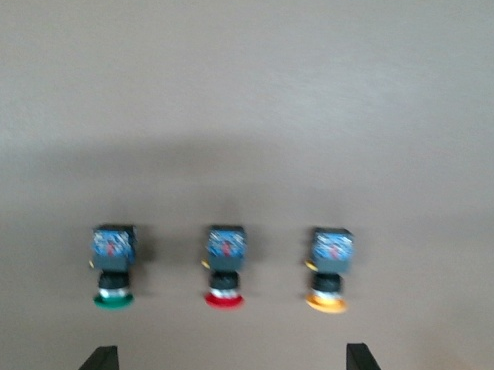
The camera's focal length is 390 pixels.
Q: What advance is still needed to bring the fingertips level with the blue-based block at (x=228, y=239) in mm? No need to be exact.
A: 197
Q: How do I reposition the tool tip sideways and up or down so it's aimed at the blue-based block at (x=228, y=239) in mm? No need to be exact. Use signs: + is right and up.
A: -15, 10
